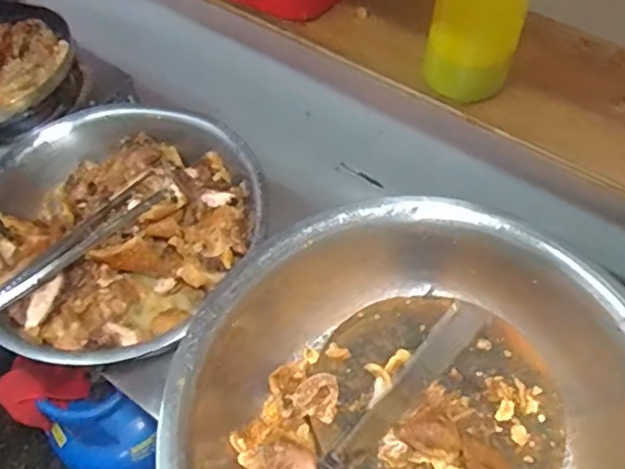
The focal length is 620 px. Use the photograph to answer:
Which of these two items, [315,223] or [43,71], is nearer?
[315,223]

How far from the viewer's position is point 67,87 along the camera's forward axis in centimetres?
99.8

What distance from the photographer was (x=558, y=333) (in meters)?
0.798

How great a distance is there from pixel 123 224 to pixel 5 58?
1.331 feet

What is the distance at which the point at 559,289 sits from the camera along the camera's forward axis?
0.772 m

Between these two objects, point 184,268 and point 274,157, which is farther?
point 274,157

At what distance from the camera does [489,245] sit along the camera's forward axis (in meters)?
0.803

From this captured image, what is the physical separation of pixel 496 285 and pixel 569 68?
1.234 feet

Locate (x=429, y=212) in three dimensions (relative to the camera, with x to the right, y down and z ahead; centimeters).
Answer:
(15.0, -2.9, 79.7)

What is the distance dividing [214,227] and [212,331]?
179 millimetres

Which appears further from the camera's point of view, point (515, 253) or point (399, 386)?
point (515, 253)

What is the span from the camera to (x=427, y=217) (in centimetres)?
79.9

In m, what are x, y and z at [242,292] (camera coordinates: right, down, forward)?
(-0.086, 0.072, 0.759)

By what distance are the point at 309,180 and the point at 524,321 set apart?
0.561m

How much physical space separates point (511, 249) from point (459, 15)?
40.8cm

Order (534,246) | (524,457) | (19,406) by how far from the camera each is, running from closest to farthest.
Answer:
1. (524,457)
2. (534,246)
3. (19,406)

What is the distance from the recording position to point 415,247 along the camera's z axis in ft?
2.741

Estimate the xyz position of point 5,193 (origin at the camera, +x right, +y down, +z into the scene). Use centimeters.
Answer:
(-46.6, -6.2, 93.0)

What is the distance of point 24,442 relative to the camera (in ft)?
6.071

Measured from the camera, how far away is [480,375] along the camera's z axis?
2.481 feet

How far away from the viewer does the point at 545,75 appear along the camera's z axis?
20.66 inches

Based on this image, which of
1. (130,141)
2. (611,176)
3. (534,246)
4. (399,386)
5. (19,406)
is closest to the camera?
(611,176)

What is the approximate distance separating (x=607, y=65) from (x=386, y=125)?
644 millimetres
